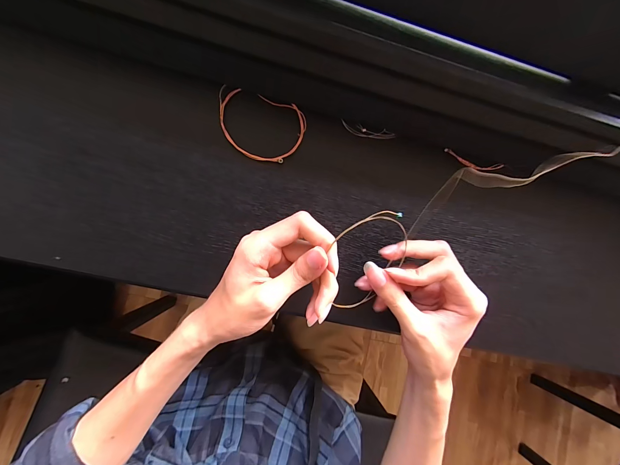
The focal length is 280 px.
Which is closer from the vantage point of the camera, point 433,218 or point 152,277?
point 152,277

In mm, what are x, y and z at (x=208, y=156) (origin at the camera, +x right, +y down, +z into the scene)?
(-92, -69, 251)

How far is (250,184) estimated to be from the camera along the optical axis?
0.849 feet

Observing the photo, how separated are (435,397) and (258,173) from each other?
25.9 centimetres

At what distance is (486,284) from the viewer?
0.297 meters

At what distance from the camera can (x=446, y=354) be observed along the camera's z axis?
23.3cm

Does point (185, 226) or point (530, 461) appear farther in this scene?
point (530, 461)

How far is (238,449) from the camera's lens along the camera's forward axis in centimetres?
32.9

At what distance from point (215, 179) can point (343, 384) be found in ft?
1.226

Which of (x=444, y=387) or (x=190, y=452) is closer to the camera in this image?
(x=444, y=387)

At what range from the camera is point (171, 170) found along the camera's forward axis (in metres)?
0.248

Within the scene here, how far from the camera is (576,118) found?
0.746ft

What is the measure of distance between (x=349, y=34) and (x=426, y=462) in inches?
15.41

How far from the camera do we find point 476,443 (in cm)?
105.2

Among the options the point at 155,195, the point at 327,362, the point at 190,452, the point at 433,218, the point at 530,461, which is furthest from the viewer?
the point at 530,461

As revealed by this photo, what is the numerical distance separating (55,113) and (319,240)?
0.248 meters

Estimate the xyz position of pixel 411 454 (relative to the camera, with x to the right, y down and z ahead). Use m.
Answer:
(0.102, 0.222, 0.276)

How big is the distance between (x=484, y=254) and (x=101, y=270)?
0.373 metres

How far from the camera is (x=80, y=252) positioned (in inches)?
9.74

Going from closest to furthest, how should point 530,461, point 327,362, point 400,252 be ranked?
point 400,252, point 327,362, point 530,461

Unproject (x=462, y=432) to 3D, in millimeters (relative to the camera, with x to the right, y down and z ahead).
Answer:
(586, 770, 1057)

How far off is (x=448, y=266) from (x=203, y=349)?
0.680 feet

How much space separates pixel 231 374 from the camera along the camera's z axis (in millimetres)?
398
